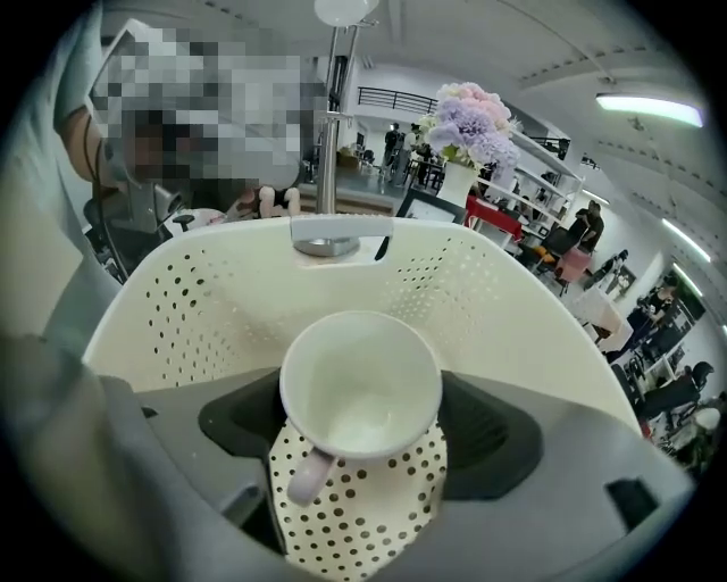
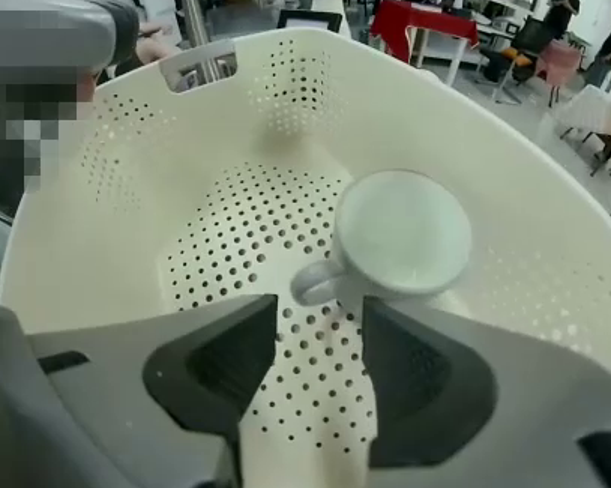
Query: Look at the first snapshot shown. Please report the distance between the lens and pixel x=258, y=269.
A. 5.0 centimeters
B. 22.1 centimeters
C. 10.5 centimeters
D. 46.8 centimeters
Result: C
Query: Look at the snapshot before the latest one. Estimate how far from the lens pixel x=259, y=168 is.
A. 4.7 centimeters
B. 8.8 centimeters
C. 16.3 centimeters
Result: B
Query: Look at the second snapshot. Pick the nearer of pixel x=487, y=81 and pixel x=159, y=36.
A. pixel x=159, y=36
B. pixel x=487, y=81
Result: A
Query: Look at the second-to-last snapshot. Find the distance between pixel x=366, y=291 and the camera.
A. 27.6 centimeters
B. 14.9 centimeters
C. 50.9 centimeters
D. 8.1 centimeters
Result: B
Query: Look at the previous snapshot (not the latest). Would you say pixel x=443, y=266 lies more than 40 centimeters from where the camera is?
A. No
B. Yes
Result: A
